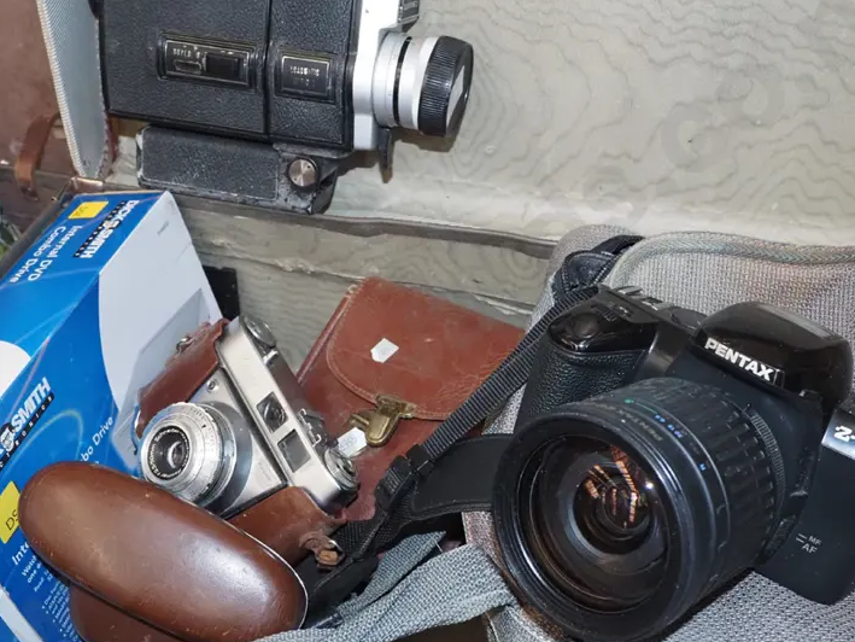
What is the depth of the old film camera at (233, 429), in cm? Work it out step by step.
Edge pixels: (139, 470), (356, 471)
True span ≈ 12.0 cm
Span in the image = √((356 - 139)² + (471 - 470)²) = 217 px
Focal length ≈ 1000 px
Depth = focal length × true span / span in the image = 1000 × 12.0 / 217 = 55.3 cm
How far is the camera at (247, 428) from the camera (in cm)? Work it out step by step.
Edge pixels: (139, 471), (356, 472)
True span ≈ 12.0 cm
Span in the image = √((356 - 139)² + (472 - 471)²) = 217 px
Depth = focal length × true span / span in the image = 1000 × 12.0 / 217 = 55.3 cm
